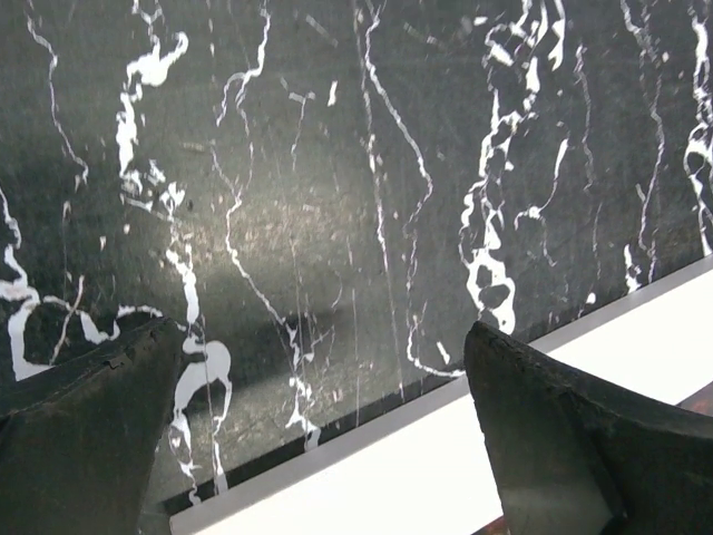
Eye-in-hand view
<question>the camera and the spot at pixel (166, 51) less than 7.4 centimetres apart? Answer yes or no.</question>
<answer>no</answer>
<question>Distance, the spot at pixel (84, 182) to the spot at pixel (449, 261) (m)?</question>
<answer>They're about 0.140 metres apart.</answer>
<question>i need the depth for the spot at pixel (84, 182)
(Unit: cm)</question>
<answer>It's about 14.3 centimetres away.</answer>
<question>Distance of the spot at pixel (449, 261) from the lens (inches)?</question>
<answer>The camera is 8.1 inches from the spot at pixel (449, 261).</answer>
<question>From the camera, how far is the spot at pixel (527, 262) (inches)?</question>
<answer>It's 8.9 inches away.</answer>
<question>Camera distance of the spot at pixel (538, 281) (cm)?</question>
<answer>It's roughly 22.9 centimetres from the lens.</answer>
